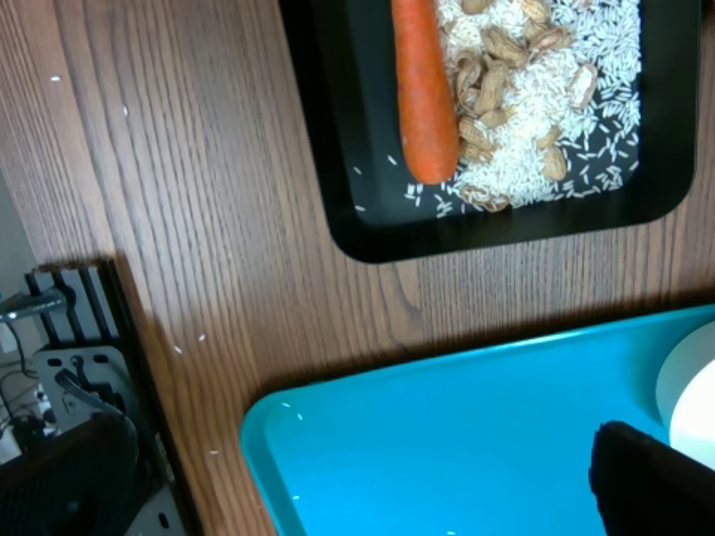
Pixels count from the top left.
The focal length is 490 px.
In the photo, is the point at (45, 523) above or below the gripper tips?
below

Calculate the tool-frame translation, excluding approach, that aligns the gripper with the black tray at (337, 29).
0.014m left / 0.074m up

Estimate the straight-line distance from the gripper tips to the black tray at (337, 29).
0.237m

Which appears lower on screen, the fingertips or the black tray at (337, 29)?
the fingertips

